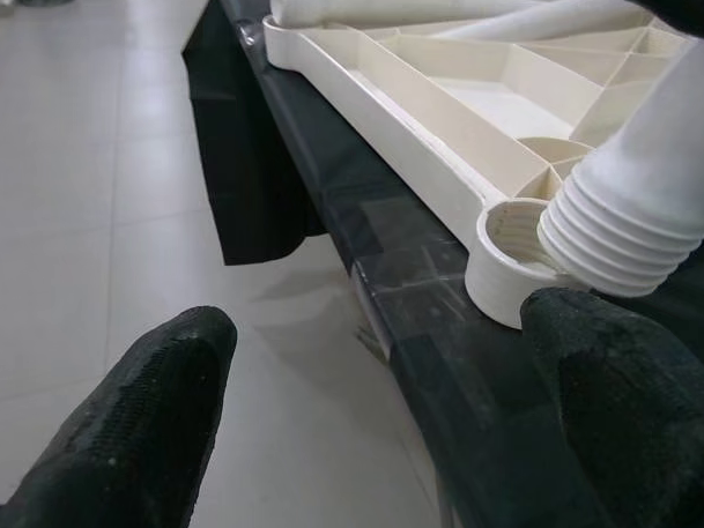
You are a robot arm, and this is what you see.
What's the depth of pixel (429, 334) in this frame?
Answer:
Estimated at 23.9 centimetres.
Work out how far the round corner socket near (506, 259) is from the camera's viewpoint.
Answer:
Depth: 20.7 centimetres.
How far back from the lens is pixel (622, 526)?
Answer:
Roughly 6.6 centimetres from the viewpoint.
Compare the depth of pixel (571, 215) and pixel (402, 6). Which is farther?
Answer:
The more distant is pixel (402, 6).
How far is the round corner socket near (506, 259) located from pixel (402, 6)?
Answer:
approx 36.7 centimetres
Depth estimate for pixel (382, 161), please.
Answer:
About 36.4 centimetres.
